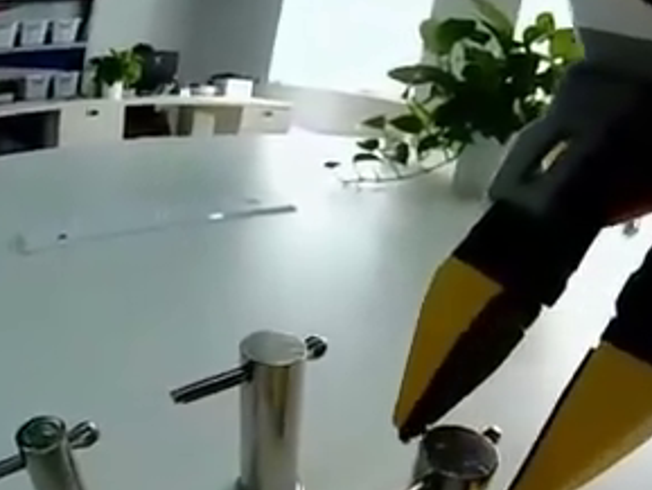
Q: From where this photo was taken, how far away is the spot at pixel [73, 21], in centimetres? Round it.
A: It's roughly 420 cm from the lens.
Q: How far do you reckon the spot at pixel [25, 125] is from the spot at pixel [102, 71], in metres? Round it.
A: Somewhere around 1.61 m.
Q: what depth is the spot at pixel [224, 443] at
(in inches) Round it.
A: 7 in.
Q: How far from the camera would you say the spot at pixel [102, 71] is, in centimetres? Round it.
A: Maybe 296 cm.
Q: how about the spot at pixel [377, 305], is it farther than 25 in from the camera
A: No.
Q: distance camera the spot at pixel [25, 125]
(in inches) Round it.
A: The depth is 153 in.
